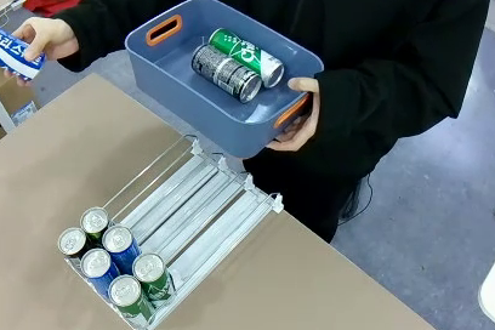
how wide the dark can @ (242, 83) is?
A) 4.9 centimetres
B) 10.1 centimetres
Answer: A
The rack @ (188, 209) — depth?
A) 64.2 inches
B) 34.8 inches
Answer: B
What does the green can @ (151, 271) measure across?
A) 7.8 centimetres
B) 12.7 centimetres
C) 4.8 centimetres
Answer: C
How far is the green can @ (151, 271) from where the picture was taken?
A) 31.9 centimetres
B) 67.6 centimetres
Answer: B
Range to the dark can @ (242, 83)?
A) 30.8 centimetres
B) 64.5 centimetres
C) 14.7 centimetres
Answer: B
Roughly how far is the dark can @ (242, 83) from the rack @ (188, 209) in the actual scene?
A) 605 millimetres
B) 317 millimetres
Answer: B
